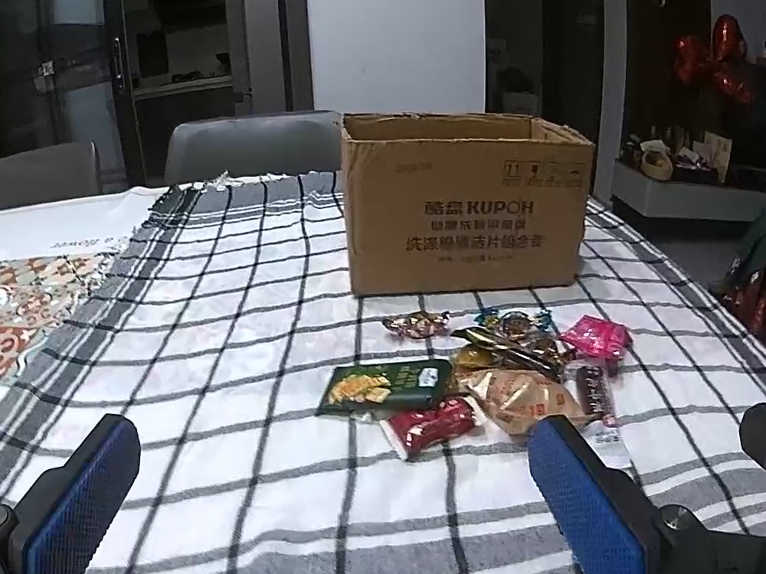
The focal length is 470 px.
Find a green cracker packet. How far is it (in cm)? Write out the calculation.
Pixel: (387, 384)
Edges: (326, 389), (447, 383)
Size in pixels = sqrt((447 - 326)^2 + (389 - 383)^2) = 121 px
True size: about 8.5 cm
Distance = focal length * true size / size in pixels = 470 * 8.5 / 121 = 33.0 cm
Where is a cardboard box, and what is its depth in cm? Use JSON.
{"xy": [439, 190], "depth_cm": 39.7}
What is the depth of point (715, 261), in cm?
197.7
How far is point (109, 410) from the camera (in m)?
0.329
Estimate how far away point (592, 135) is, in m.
2.628
